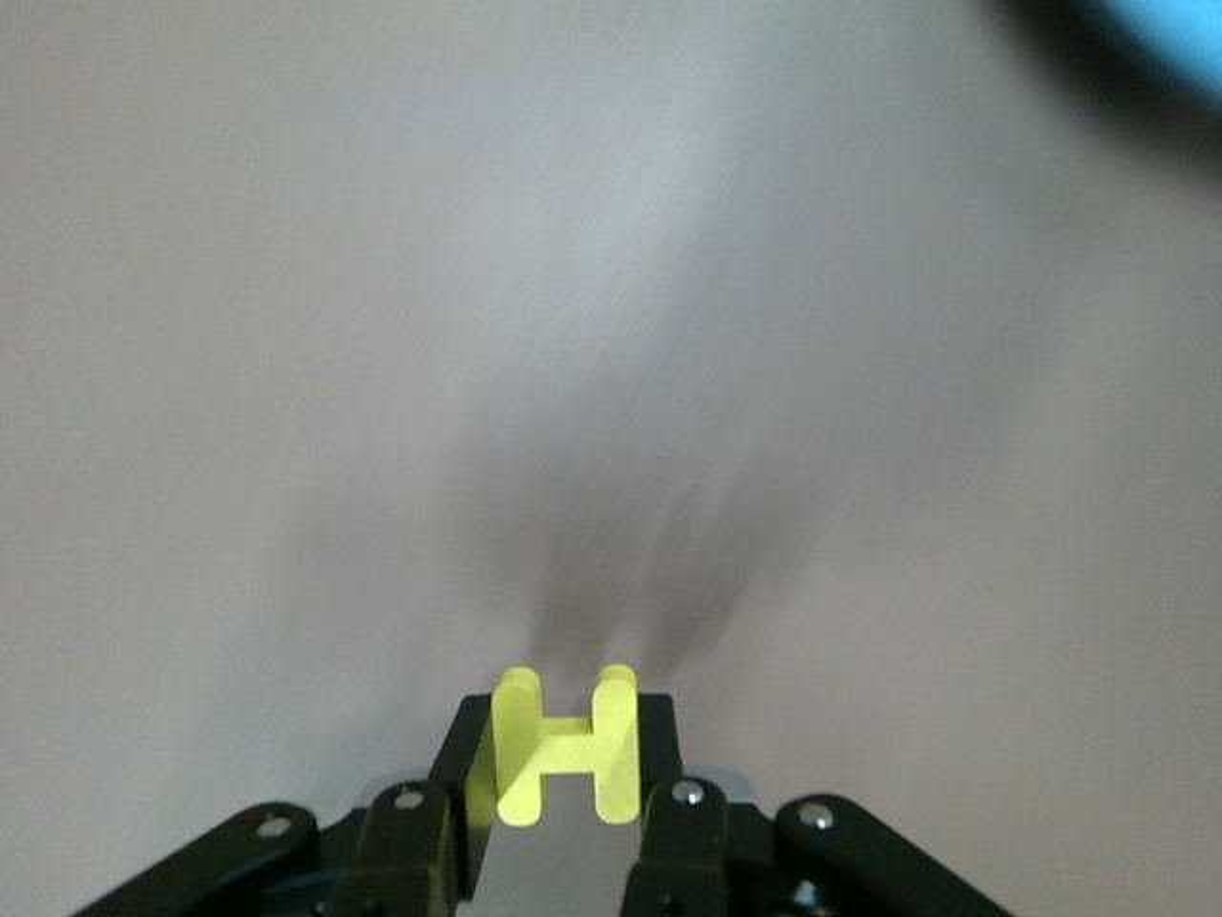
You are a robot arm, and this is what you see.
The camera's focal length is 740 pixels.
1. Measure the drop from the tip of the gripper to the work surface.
2.9 cm
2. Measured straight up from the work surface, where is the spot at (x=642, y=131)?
0.0 cm
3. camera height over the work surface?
19.0 cm
